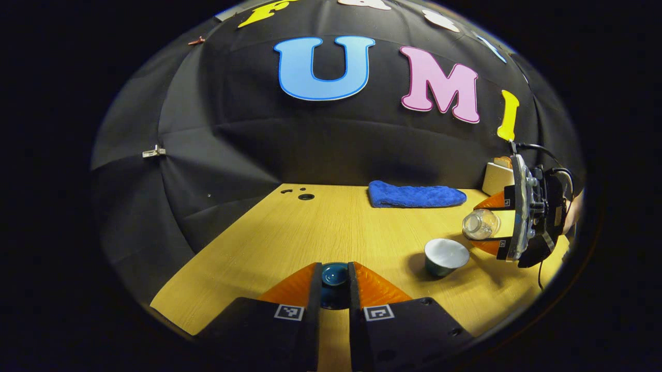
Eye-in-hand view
Operator: Looking at this photo, is the teacup lid at (335,274) farther from the camera than the wooden counter at (310,233)? Reply YES or NO.
Robot: NO
Operator: distance between point (248,157) and the wooden counter at (310,233)? [centimeters] Answer in a sentence.
Robot: The distance of point (248,157) from the wooden counter at (310,233) is about 43.9 centimeters.
Operator: Tell me the distance between point (305,304) and the teacup lid at (335,274). [centimeters] Answer in a sentence.
Robot: Measured in 3D, the distance from point (305,304) to the teacup lid at (335,274) is 5.3 centimeters.
Operator: distance from camera to point (325,201)? [centimeters] Answer in a sentence.
Robot: The camera is separated from point (325,201) by 51.9 centimeters.
Operator: Do you think point (257,261) or point (248,157) is closer to the camera? Answer in a sentence.
Robot: Comparing how far point (257,261) and point (248,157) are from the camera, the nearer is point (257,261).
Operator: Estimate the distance from the camera to point (332,170). [centimeters] Answer in a sentence.
Robot: From the viewpoint of this photo, point (332,170) is 60.2 centimeters away.
Operator: Estimate depth: point (391,144). [centimeters] Answer in a sentence.
Robot: The z-distance from the camera to point (391,144) is 51.4 centimeters.
